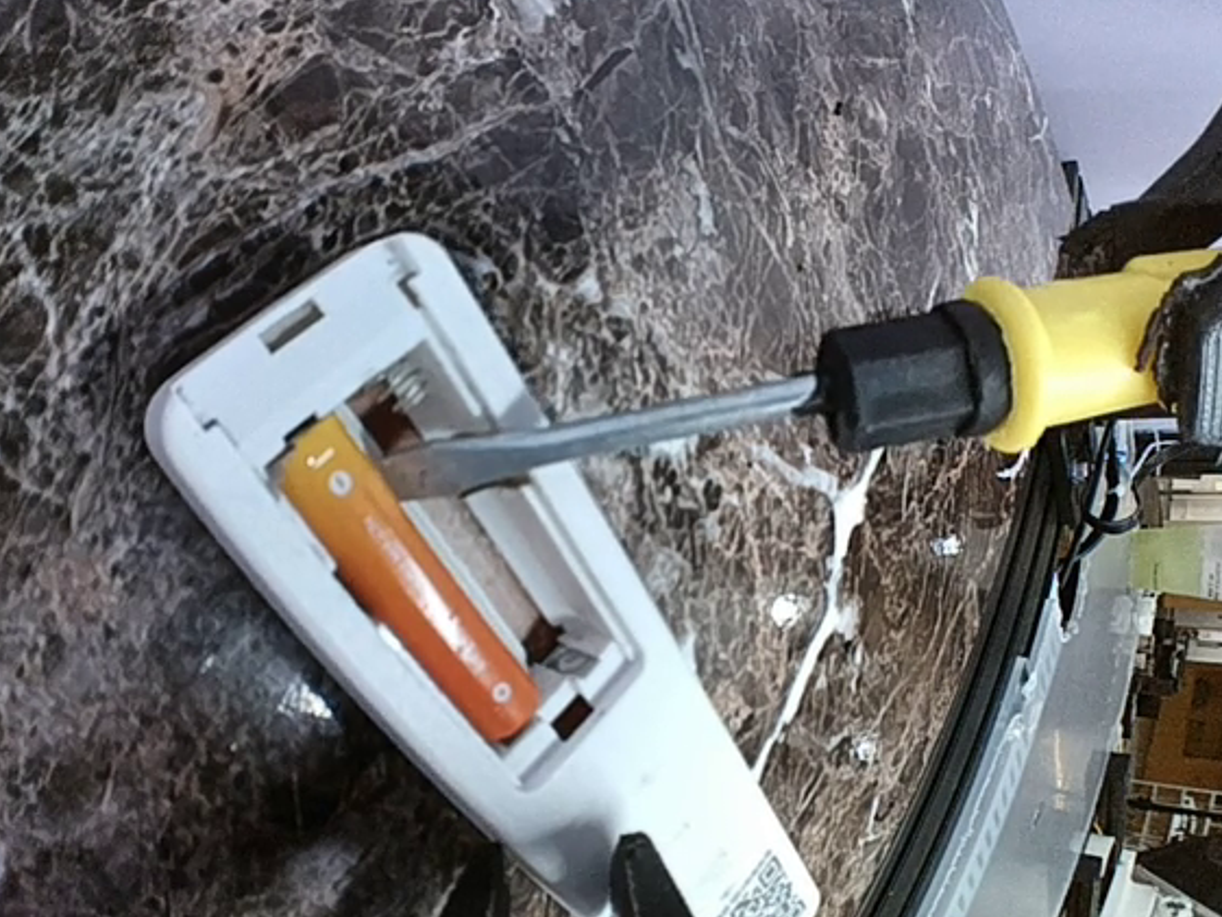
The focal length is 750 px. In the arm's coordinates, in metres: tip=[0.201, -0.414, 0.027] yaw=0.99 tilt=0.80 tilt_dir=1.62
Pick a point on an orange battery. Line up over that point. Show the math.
Orange battery: pixel (343, 499)
Going straight down, the gripper lands at: (494, 828)
Gap right in the image ≈ -0.031 m
Gap up in the image ≈ 0.050 m
Image right, in the arm's axes = (cos(yaw), sin(yaw)) = (cos(0.99), sin(0.99)) = (0.549, 0.836)
Image up, in the arm's axes = (-sin(yaw), cos(yaw)) = (-0.836, 0.549)
Move = gap right · image right + gap up · image up = -0.031 · (0.549, 0.836) + 0.050 · (-0.836, 0.549) = (-0.059, 0.002) m
Goal = tip + move = (0.201, -0.414) + (-0.059, 0.002) = (0.142, -0.412) m
Distance to move = √((-0.059)² + 0.002²) = 0.059 m
Lined up already (within 0.02 m)? 0.059 ≥ 0.02, so no
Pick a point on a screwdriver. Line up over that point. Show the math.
Screwdriver: pixel (1003, 364)
Going straight down, the gripper lands at: (494, 828)
Gap right in the image ≈ 0.015 m
Gap up in the image ≈ 0.063 m
Image right, in the arm's axes = (cos(yaw), sin(yaw)) = (cos(0.99), sin(0.99)) = (0.549, 0.836)
Image up, in the arm's axes = (-sin(yaw), cos(yaw)) = (-0.836, 0.549)
Move = gap right · image right + gap up · image up = 0.015 · (0.549, 0.836) + 0.063 · (-0.836, 0.549) = (-0.044, 0.047) m
Goal = tip + move = (0.201, -0.414) + (-0.044, 0.047) = (0.157, -0.367) m
Distance to move = √((-0.044)² + 0.047²) = 0.064 m
Lined up already (within 0.02 m)? 0.064 ≥ 0.02, so no
